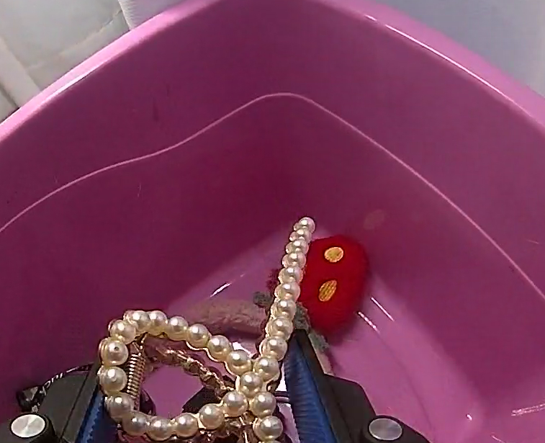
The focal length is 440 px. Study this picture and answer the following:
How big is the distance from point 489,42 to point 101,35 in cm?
39.2

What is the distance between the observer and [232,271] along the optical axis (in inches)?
12.15

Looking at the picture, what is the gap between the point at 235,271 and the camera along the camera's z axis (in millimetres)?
309

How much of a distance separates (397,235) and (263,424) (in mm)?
160

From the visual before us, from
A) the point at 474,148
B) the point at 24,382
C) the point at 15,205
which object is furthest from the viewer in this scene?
the point at 24,382

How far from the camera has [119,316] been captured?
27.6 centimetres

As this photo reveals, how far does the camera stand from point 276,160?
0.860 ft

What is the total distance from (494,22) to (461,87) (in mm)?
49

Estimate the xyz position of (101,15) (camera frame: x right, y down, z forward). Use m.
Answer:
(-0.170, -0.218, 0.403)

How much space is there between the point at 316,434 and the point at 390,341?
196 mm

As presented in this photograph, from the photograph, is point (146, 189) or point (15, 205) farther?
point (146, 189)

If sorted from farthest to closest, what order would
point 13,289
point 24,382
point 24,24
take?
point 24,24 > point 24,382 > point 13,289

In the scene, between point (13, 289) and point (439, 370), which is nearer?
point (13, 289)

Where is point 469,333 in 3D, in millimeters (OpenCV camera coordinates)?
(108, 58, 218)

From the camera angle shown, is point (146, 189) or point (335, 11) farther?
point (146, 189)

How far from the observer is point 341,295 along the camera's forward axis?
263 millimetres

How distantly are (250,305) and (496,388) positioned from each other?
15.8 centimetres

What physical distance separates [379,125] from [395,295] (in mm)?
126

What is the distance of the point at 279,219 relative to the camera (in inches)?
12.15

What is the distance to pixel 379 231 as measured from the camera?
0.247 metres

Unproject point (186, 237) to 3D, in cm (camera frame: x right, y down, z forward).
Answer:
(-5.2, 1.0, 26.7)

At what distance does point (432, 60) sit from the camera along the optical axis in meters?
0.141

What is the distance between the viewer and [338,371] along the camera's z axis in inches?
10.45
